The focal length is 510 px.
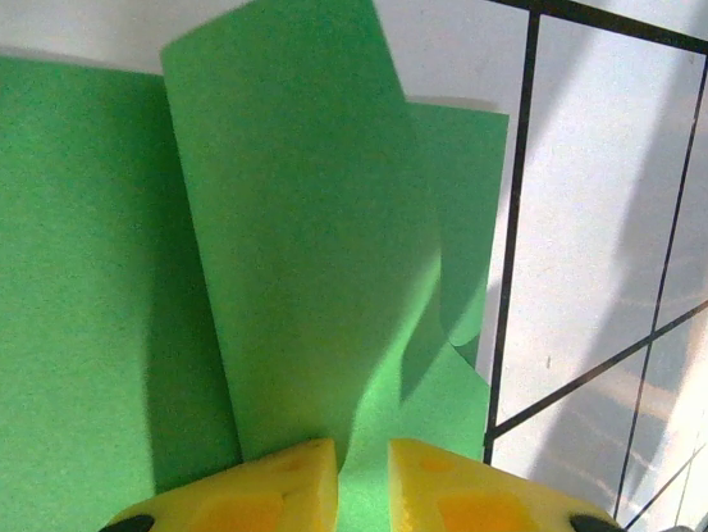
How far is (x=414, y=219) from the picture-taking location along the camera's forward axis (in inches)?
3.49

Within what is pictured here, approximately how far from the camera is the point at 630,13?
4.96 inches

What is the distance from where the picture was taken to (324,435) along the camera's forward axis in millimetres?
88

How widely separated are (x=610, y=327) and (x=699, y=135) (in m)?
0.075

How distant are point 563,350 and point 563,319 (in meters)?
0.011

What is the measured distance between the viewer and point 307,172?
72mm

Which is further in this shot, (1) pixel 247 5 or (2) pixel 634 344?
(2) pixel 634 344

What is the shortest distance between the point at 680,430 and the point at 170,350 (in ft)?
0.890

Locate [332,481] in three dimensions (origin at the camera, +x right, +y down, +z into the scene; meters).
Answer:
(-0.004, 0.037, 0.085)

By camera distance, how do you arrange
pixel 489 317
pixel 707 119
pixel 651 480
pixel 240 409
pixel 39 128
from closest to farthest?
pixel 39 128 < pixel 240 409 < pixel 489 317 < pixel 707 119 < pixel 651 480

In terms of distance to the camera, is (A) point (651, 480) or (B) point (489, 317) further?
(A) point (651, 480)

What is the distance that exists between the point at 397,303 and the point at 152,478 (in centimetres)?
4.8

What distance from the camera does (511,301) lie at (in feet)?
0.396

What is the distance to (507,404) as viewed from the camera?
0.131 m

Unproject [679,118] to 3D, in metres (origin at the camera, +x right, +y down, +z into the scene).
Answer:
(0.102, -0.046, 0.160)

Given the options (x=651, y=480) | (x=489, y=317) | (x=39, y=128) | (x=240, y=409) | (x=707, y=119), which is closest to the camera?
(x=39, y=128)

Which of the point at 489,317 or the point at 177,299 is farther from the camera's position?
the point at 489,317

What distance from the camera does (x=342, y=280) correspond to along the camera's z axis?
0.266 ft

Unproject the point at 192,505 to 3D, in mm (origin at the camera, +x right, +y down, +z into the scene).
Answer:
(-21, 32, 66)

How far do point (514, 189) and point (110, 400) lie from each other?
88 millimetres

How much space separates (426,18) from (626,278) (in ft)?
0.384

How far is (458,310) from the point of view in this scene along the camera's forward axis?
0.105 m

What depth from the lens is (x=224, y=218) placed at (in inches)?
2.62
